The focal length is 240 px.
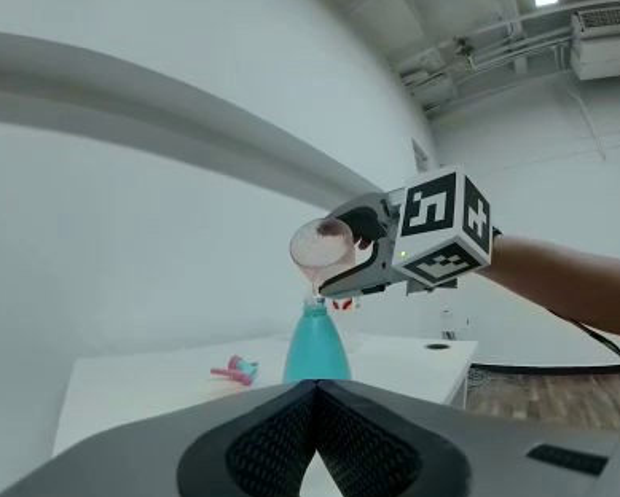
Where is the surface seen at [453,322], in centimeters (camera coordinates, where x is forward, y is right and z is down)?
(207.2, 140.7, 71.4)

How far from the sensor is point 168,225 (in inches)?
25.34

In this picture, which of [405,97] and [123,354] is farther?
[405,97]

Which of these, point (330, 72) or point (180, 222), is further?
point (330, 72)

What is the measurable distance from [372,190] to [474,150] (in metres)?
1.923

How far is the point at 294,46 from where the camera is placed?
94.4 centimetres

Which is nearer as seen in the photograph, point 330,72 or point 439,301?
point 330,72

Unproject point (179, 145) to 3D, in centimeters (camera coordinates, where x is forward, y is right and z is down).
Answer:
(69.1, -41.6, -33.3)

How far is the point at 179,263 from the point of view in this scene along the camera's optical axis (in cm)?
65.2

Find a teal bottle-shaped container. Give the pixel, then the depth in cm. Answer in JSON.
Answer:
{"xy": [316, 346], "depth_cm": 22.0}

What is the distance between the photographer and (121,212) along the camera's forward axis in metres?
0.554

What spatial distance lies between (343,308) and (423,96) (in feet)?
9.332

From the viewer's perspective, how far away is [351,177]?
1.172 metres

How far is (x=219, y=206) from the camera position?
76.8 cm

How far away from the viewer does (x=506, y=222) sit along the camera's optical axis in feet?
6.603

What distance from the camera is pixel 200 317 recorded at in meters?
0.668

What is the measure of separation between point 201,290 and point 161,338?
0.593ft

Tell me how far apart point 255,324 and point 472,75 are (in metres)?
3.074
